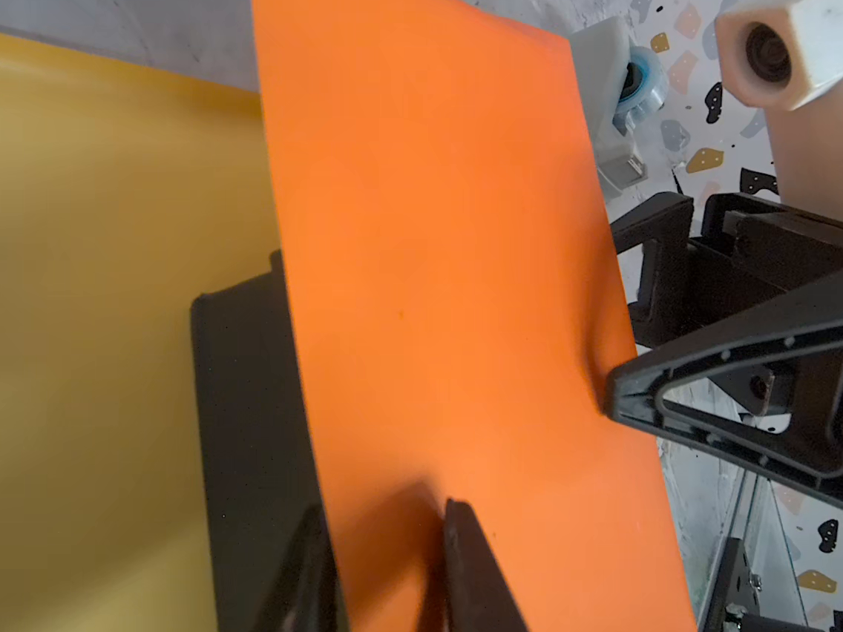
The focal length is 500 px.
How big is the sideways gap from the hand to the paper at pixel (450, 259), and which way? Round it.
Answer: right by 0.01 metres
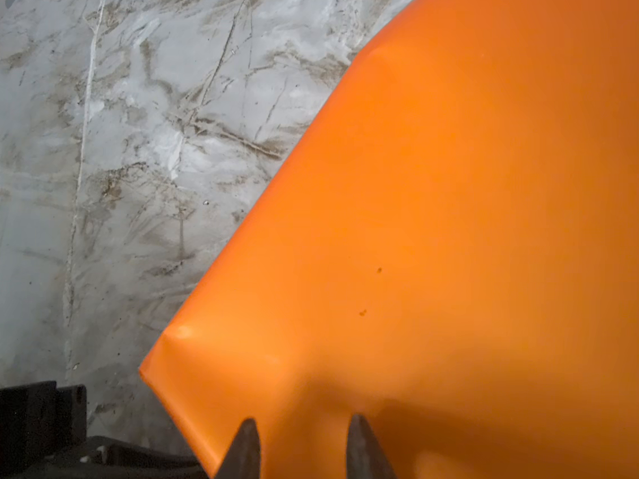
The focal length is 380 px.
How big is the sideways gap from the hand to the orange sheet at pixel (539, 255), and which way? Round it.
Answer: right by 0.05 metres
